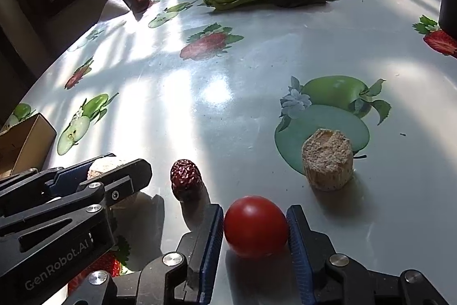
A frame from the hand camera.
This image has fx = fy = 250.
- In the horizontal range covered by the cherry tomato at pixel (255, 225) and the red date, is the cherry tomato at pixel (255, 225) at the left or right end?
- Right
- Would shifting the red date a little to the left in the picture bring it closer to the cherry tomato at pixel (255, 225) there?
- No
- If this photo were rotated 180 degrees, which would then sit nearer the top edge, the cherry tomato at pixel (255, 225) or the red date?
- The cherry tomato
